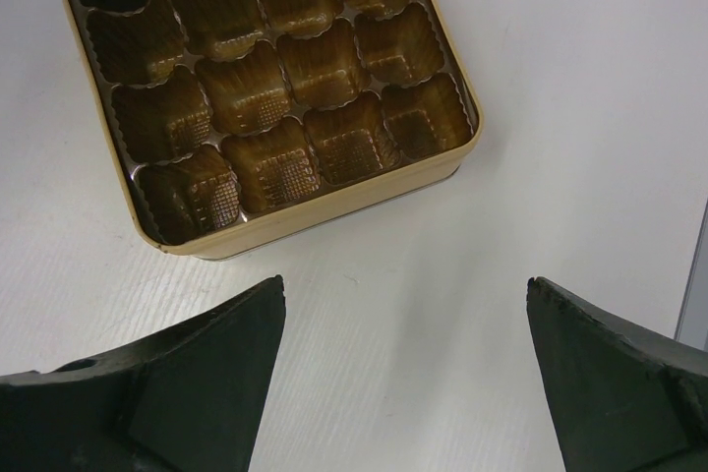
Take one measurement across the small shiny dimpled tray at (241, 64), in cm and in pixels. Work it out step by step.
Real size ≈ 18.1 cm
Edges: (108, 140), (447, 35)
Size in pixels = sqrt((447 - 108)^2 + (140 - 35)^2) = 355 px
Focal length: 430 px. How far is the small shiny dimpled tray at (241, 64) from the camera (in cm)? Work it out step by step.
Distance from the camera = focal length * real size / size in pixels = 430 * 18.1 / 355 = 21.9 cm
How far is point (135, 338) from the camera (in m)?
0.246
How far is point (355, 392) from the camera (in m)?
0.256
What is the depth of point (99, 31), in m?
0.220
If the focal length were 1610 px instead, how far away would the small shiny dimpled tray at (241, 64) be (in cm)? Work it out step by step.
Distance from the camera = focal length * real size / size in pixels = 1610 * 18.1 / 355 = 82.1 cm
